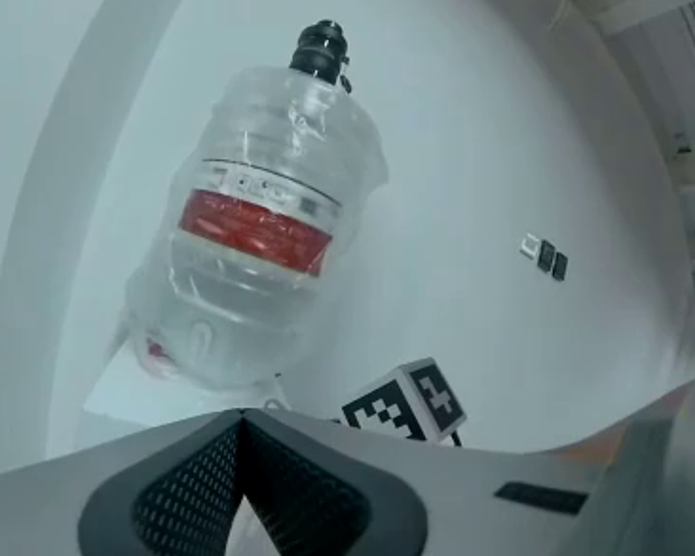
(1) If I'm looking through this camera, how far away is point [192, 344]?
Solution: 31.0 centimeters.
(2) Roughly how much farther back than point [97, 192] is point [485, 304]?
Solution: 48.6 centimeters.
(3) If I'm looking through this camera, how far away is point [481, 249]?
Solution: 85.5 centimeters.
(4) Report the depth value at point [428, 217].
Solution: 75.7 centimeters.
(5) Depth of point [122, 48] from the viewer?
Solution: 29.4 centimeters.
